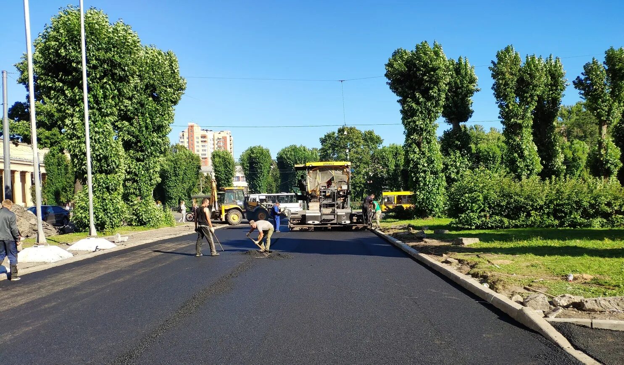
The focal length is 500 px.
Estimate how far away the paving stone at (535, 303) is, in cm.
698.0
